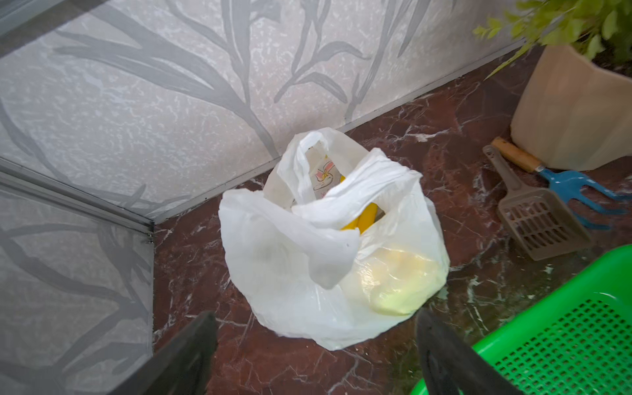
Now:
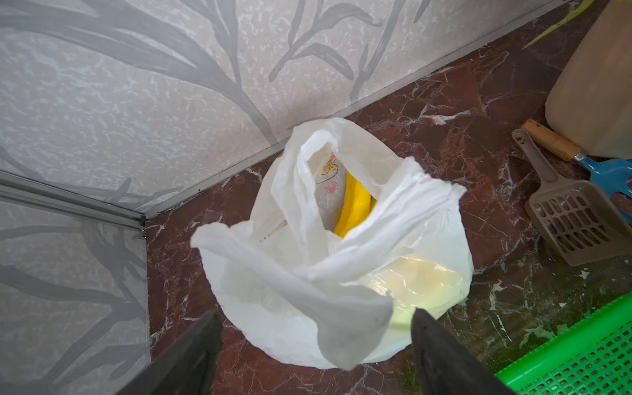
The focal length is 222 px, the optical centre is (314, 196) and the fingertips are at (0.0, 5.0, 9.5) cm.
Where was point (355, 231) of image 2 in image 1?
[334, 189]
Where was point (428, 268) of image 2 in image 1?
[408, 258]
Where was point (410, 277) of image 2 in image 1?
[393, 265]
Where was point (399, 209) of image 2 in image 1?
[365, 177]
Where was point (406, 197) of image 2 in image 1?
[370, 170]
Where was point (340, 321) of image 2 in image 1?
[325, 253]
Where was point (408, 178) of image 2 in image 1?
[372, 158]
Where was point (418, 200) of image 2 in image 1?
[379, 172]
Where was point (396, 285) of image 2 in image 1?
[380, 272]
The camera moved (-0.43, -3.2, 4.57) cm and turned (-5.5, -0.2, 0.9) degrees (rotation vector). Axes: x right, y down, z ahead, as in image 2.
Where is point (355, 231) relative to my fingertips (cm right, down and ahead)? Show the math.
Match in image 1: (334, 189)
Lens distortion: small
Corrected for the turn = (334, 189) rotated by (5.5, 0.2, -0.9) degrees = (335, 167)
Parallax in y = 167 - 231 = -64 px
Pixels from centre = 167 - 196 = -29 px
Depth = (focal length × move down - pixels from centre × move ahead) / parallax = (222 × (-3.2) - (-29) × 4.57) / (-64) = (-710.4 - (-132.53)) / (-64) = -577.87 / (-64) = 9.0 cm
Right of the camera = (x - centre x) × depth / focal length = (355 - 314) × 9.0 / 222 = 1.7 cm
Down from the camera = (y - centre y) × depth / focal length = (231 - 196) × 9.0 / 222 = 1.4 cm
Offset = (right, down, depth) - fingertips = (1.7, 1.4, 9.0) - (0.0, 5.0, 9.5) = (1.7, -3.6, -0.5) cm
Between the fingers? no
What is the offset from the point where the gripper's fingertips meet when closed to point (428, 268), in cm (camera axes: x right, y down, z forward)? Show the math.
Match in image 1: (408, 258)
Lens distortion: small
Corrected for the turn = (408, 258) rotated by (5.5, 0.2, -0.9) degrees = (408, 234)
Parallax in y = 234 - 268 = -34 px
Pixels from centre = 234 - 196 = 38 px
Depth = (focal length × move down - pixels from centre × move ahead) / parallax = (222 × (-3.2) - 38 × 4.57) / (-34) = (-710.4 - 173.66) / (-34) = -884.06 / (-34) = 26.0 cm
Right of the camera ≈ 13.3 cm
Down from the camera ≈ 7.9 cm
Offset = (right, down, depth) - fingertips = (13.3, 7.9, 26.0) - (0.0, 5.0, 9.5) = (13.3, 2.9, 16.5) cm
Between the fingers? no
